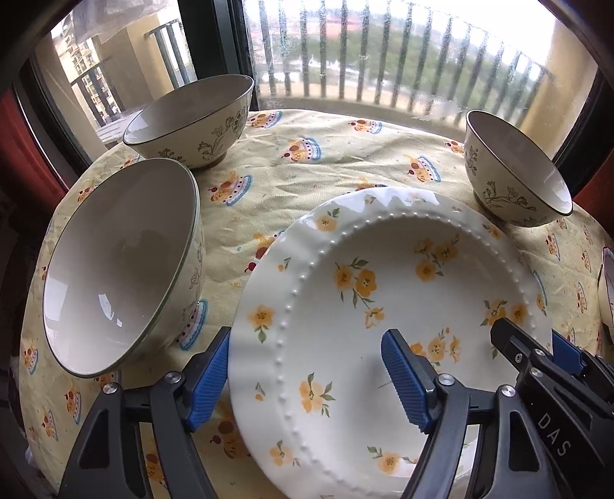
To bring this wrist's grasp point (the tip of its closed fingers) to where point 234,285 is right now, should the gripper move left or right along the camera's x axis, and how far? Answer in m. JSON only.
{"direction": "left", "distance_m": 0.049}

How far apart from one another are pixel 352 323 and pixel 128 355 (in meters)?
0.110

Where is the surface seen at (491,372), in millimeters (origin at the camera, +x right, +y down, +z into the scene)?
(117, 67, 108)

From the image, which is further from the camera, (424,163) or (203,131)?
(424,163)

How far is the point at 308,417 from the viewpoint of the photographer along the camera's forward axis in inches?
3.75

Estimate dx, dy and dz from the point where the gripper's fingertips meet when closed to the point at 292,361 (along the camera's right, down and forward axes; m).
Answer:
(-0.007, 0.008, -0.027)

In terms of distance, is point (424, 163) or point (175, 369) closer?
point (175, 369)

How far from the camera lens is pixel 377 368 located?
0.119 meters

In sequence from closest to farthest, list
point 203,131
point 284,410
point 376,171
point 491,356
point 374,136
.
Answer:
point 284,410 → point 491,356 → point 203,131 → point 376,171 → point 374,136

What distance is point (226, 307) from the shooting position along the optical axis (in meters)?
0.142

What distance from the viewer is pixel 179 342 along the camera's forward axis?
132 mm

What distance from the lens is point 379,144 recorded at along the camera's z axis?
0.208 meters

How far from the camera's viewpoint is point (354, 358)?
0.120m

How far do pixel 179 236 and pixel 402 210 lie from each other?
0.429ft

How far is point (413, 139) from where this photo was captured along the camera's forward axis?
21.5 cm

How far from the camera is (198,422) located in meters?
0.064

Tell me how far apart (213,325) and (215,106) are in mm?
212

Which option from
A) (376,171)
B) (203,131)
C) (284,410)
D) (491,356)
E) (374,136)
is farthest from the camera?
(374,136)

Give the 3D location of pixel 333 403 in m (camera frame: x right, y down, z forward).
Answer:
(0.012, 0.069, 0.107)

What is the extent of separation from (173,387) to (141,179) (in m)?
0.120

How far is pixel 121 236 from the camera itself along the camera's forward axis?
0.395ft

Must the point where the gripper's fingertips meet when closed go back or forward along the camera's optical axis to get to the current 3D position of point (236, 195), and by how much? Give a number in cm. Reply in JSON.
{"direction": "forward", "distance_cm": 5.3}

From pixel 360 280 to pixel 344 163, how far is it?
119 mm

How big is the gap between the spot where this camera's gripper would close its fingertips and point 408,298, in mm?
63

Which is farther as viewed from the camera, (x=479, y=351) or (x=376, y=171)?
(x=376, y=171)

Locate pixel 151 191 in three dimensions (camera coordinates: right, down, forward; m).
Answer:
(-0.096, -0.047, 0.113)

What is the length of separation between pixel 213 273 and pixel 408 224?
13.1 centimetres
